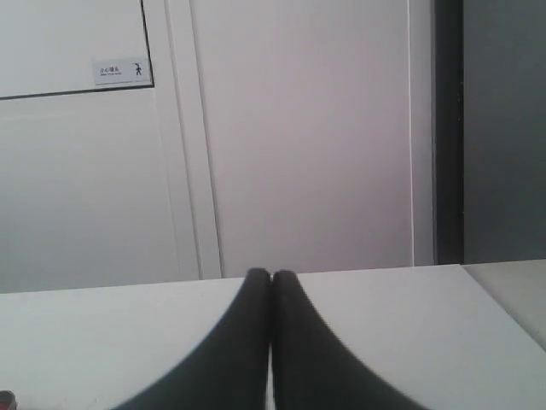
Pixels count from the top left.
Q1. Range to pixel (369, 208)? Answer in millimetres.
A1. About 1109 mm.

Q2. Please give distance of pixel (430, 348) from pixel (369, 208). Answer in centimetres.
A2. Looks like 63.0 cm.

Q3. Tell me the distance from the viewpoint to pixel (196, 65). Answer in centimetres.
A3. 109.6 cm or so.

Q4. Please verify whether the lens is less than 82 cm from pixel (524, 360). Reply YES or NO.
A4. YES.

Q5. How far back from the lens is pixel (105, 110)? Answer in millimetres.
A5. Around 1141 mm.

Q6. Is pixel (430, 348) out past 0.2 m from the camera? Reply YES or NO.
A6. YES.

